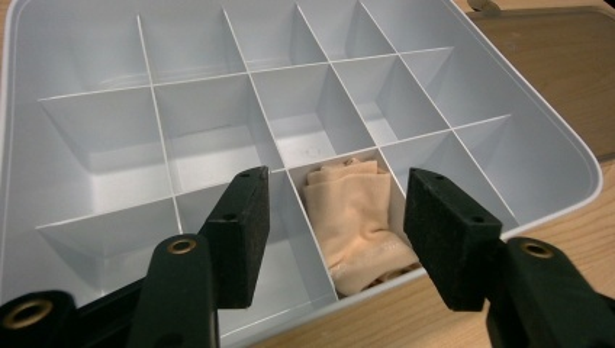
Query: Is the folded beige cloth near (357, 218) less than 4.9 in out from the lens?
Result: No.
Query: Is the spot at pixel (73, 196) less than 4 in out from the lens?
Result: No.
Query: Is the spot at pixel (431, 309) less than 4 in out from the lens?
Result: No.
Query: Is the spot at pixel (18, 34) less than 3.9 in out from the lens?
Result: No.
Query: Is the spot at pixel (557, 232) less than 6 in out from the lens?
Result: No.
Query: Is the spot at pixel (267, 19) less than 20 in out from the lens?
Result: Yes.
